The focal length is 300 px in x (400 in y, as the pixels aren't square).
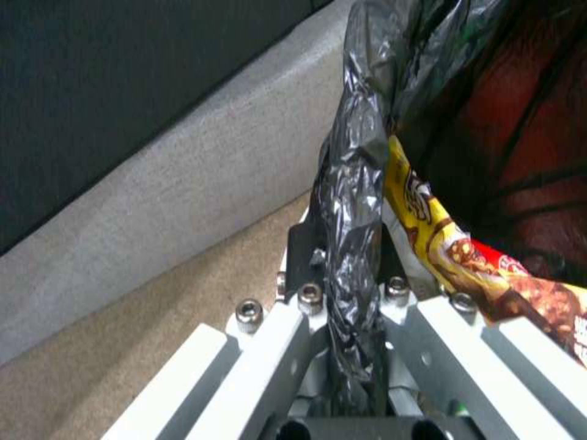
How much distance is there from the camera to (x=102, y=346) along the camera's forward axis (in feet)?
1.186

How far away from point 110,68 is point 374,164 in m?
0.210

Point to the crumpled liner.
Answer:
[351,183]

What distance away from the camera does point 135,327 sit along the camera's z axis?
14.49 inches

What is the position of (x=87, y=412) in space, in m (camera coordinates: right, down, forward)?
(-0.229, 0.160, 0.333)

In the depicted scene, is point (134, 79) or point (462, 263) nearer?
point (462, 263)

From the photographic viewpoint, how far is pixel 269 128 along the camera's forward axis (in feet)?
1.030

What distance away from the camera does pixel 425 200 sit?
164 millimetres

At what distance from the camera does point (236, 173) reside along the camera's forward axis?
1.086 feet

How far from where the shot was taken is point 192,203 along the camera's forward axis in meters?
0.329

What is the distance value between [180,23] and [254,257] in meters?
0.222

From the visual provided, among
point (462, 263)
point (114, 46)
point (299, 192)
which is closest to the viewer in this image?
point (462, 263)

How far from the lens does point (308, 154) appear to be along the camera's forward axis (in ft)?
1.212

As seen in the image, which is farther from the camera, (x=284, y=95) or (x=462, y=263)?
(x=284, y=95)

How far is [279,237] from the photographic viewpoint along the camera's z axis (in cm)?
40.6

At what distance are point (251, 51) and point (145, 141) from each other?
0.115m

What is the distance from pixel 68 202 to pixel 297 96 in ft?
0.721

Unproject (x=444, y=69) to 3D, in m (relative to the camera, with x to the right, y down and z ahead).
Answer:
(0.066, -0.050, 0.128)
